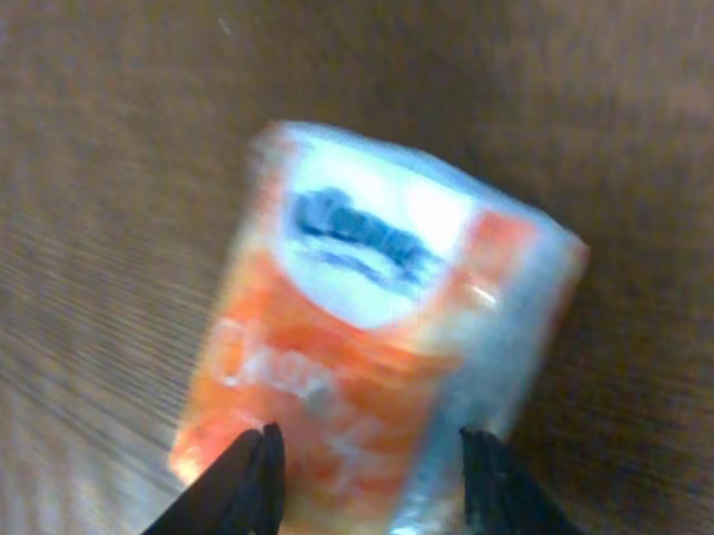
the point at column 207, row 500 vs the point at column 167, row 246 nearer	The point at column 207, row 500
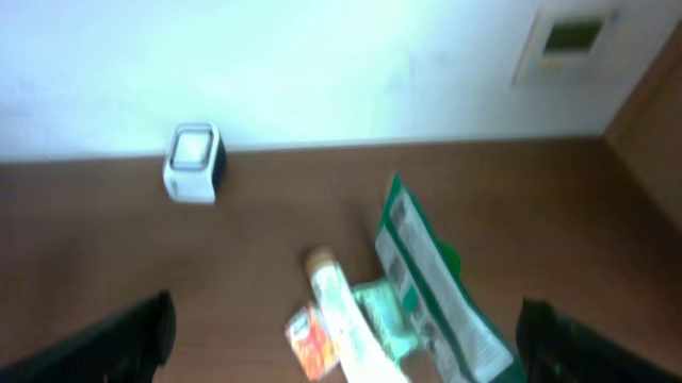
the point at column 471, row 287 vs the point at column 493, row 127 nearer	The point at column 471, row 287
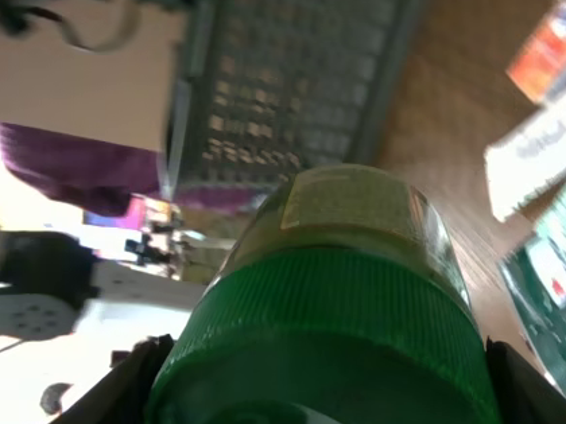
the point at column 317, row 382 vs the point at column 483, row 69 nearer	The point at column 317, row 382
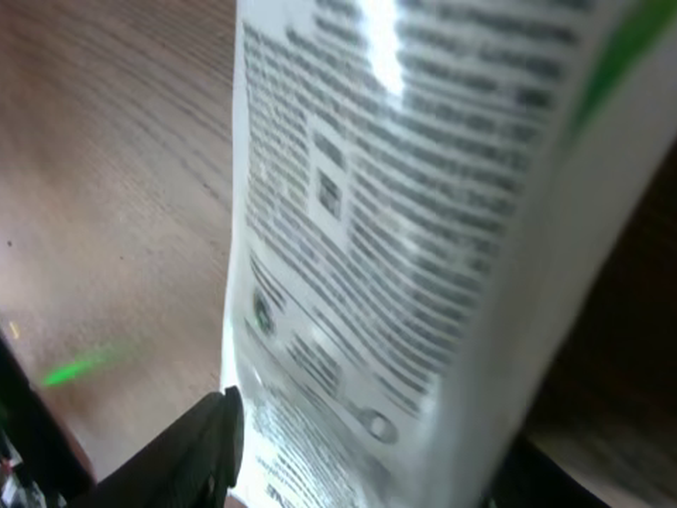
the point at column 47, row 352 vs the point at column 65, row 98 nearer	The point at column 65, row 98
